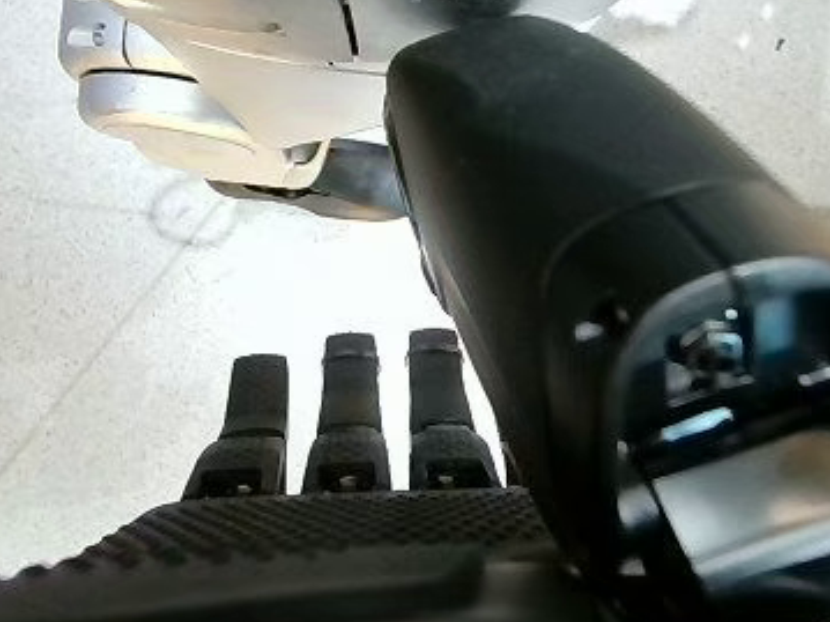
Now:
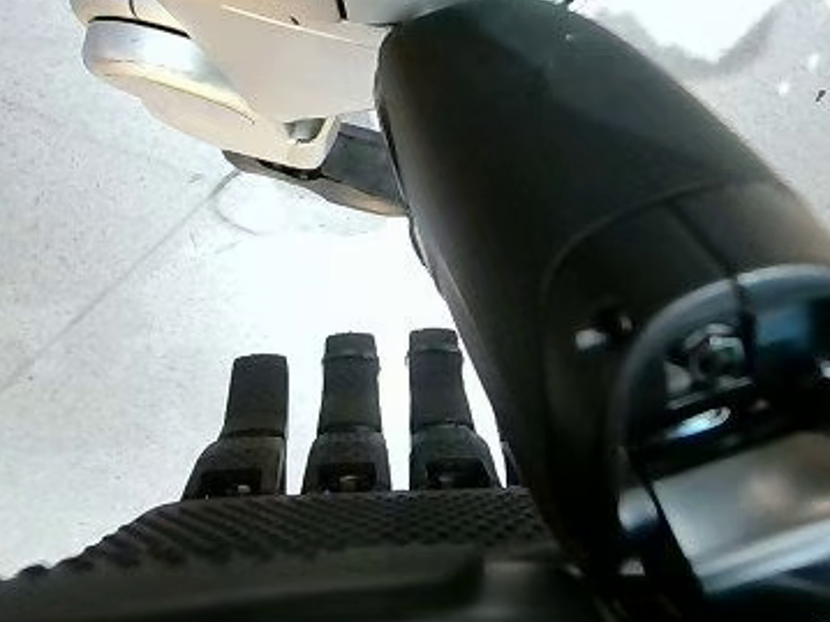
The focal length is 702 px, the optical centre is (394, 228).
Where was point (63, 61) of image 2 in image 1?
[34, 114]
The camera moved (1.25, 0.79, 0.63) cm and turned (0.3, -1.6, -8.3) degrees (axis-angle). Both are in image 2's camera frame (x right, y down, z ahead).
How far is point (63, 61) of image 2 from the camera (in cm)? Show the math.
In image 1: (34, 114)
Lens distortion: small
Corrected for the turn = (34, 114) rotated by (-0.3, 1.6, 8.3) degrees = (78, 71)
Parallax in x = 78 - 63 = 15 px
Pixels from centre = 78 - 394 = -316 px
Depth = (focal length · move right - pixels from centre · move ahead) / parallax = (702 · 1.25 - (-316) · 0.63) / 15 = (877.5 - (-199.08)) / 15 = 1076.58 / 15 = 71.8 cm
